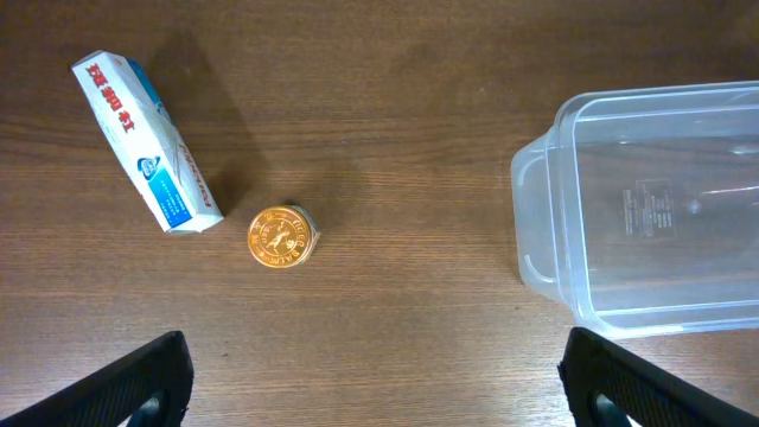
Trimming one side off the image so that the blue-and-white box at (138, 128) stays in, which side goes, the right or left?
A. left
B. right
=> B
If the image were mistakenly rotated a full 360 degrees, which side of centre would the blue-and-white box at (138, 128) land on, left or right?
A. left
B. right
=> A
